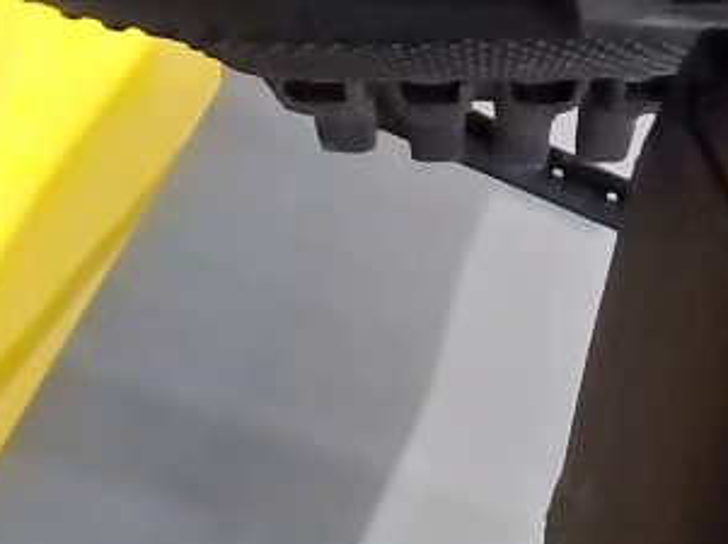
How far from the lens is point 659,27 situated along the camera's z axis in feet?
0.203

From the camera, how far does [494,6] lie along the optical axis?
57mm

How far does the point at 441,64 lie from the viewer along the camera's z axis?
7.5 centimetres

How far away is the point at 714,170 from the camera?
0.177ft

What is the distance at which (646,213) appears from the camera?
0.063m

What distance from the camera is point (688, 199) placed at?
5.7 cm

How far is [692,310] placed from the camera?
0.055 meters

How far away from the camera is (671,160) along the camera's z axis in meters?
0.060

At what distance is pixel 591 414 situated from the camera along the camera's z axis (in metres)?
0.073
